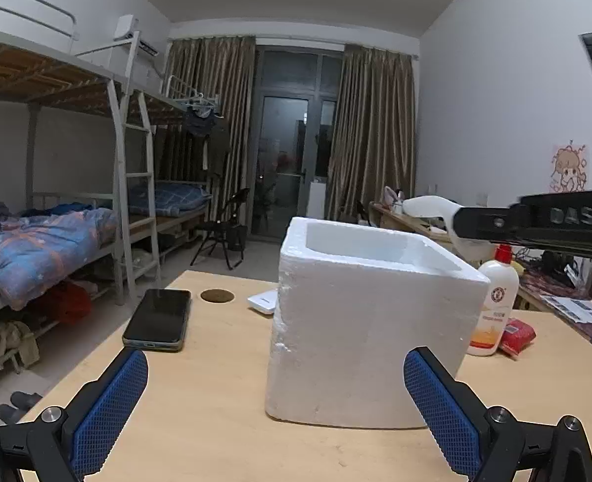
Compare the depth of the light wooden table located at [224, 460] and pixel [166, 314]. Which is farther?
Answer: Pixel [166, 314].
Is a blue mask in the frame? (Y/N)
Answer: N.
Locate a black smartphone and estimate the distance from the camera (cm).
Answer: [159, 319], 37.1 cm
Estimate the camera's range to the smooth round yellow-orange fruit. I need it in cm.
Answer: I'd need a view that shows the smooth round yellow-orange fruit, and this one doesn't.
